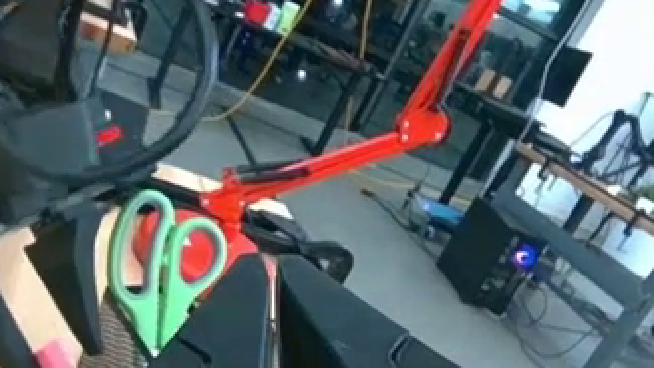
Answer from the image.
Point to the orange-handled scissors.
not in this picture

